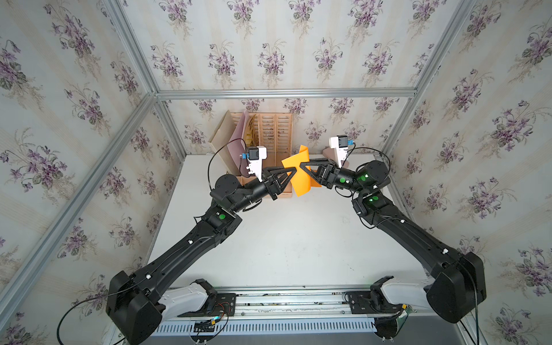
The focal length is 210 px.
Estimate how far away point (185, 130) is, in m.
1.148
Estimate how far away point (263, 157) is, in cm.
55.2
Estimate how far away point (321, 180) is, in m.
0.585
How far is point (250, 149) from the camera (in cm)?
53.4
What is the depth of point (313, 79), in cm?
95.4
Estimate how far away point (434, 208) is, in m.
0.911
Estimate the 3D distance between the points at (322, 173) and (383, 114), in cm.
72.8
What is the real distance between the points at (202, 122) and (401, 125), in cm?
104.4
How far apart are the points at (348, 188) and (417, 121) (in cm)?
68.5
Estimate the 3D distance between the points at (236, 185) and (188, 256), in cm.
18.2
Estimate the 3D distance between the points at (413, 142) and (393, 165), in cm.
22.1
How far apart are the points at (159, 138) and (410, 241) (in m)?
1.100
